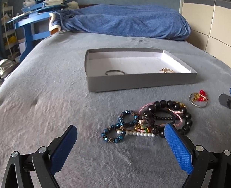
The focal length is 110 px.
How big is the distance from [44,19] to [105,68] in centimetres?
138.9

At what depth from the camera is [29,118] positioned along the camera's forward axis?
15.9 cm

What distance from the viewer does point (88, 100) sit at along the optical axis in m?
0.208

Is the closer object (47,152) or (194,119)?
(47,152)

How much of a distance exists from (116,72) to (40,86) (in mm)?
196

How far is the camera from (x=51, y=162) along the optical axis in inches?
2.24

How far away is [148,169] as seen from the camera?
110 mm

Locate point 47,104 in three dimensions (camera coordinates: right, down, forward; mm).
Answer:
(-131, 20, 191)

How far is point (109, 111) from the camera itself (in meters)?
0.189

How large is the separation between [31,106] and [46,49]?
406 millimetres

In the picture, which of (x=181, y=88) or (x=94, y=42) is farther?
(x=94, y=42)

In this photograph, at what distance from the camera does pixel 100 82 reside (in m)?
0.211

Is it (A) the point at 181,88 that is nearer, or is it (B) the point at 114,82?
(B) the point at 114,82

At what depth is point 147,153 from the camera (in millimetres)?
129

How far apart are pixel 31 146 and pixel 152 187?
16.9cm

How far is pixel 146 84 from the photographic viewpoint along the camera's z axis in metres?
0.238

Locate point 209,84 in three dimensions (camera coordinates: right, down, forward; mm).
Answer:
(313, -32, 284)
